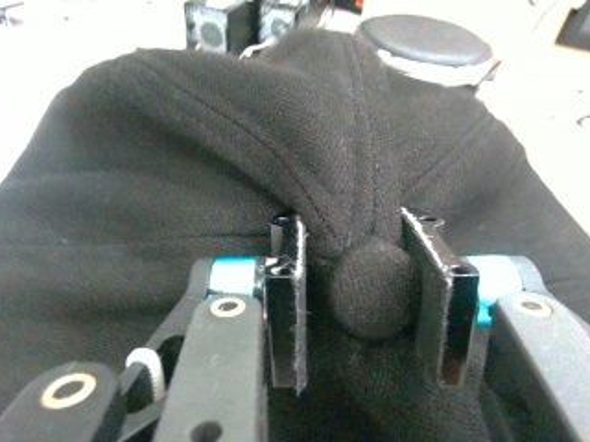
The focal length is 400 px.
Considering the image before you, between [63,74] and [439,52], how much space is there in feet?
2.394

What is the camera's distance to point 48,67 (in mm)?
309

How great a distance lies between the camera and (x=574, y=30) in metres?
1.847

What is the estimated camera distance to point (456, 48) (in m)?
0.833

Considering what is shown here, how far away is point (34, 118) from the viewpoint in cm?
25.7

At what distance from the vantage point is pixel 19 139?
9.45 inches

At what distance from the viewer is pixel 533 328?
6.2 centimetres

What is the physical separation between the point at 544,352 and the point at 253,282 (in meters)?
0.051

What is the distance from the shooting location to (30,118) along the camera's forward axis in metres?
0.257

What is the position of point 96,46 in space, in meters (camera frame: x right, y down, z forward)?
(-0.166, -0.147, 0.342)

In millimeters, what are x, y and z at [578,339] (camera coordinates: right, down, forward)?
(43, 18, 59)

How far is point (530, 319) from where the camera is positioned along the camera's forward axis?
0.064 meters

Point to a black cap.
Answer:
[198, 185]

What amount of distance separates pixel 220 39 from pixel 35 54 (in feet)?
3.770

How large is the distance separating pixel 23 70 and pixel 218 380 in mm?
339
